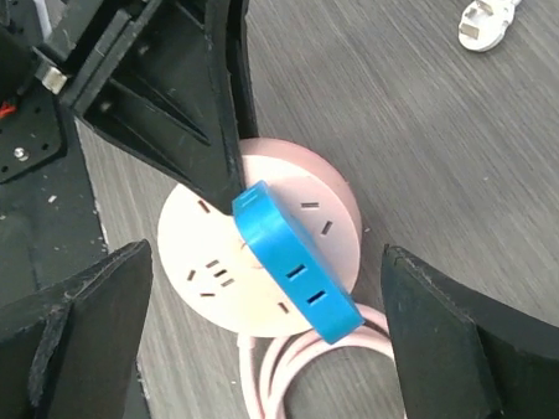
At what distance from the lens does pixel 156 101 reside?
0.196 metres

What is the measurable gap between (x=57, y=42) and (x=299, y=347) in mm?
202

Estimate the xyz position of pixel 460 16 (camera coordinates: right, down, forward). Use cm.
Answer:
(12.7, -13.5, 33.7)

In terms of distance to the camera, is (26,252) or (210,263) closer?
(210,263)

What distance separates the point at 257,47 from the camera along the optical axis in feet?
1.234

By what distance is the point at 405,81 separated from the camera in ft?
1.090

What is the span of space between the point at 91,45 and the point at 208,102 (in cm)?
5.0

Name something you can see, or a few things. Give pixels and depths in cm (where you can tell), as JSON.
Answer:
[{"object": "plug", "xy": [295, 267], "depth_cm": 17.5}, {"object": "round socket", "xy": [190, 248], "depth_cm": 24.1}, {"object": "coiled cord", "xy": [326, 397]}]

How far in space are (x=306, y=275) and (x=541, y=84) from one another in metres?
0.228

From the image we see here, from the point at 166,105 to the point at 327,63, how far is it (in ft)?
0.615

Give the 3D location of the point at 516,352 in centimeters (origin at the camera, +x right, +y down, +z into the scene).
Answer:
(3.4, 2.0, 7.0)

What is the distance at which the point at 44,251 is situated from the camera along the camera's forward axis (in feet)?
1.199

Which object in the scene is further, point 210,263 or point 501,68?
point 501,68

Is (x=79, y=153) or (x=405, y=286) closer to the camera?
(x=405, y=286)

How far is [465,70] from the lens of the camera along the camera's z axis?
323 mm

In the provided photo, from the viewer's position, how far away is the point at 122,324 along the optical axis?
0.123 m

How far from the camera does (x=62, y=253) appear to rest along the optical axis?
0.361 meters

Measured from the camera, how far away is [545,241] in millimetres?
276
